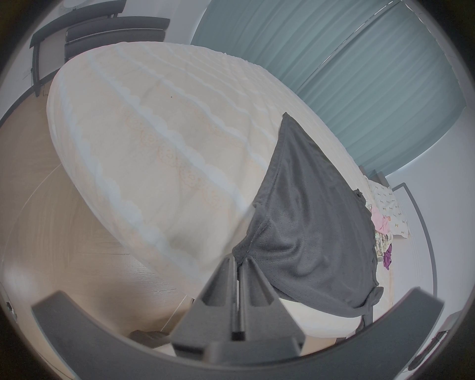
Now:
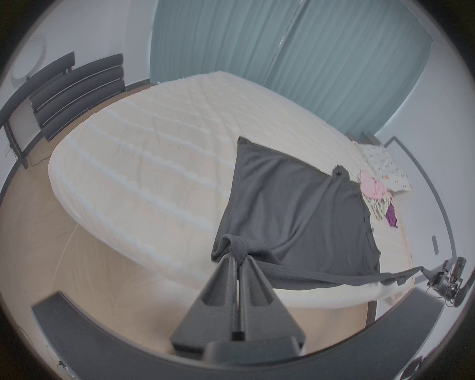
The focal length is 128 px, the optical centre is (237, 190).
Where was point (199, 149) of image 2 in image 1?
[231, 102]
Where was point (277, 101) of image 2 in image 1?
[307, 110]
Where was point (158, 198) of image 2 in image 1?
[161, 122]
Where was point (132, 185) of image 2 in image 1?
[133, 99]
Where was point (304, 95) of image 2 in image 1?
[331, 117]
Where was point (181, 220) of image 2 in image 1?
[184, 161]
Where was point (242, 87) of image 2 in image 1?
[278, 85]
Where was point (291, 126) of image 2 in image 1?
[320, 134]
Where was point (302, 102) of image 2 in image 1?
[327, 123]
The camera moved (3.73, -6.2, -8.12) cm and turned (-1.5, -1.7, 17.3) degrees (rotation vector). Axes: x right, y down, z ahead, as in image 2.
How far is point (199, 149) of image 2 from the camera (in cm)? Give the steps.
Same point in image 1: (231, 102)
Lens distortion: too large to triangulate
Depth ≈ 28.6 cm
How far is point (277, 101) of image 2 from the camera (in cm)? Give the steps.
Same point in image 1: (307, 110)
Lens distortion: too large to triangulate
Depth ≈ 79.1 cm
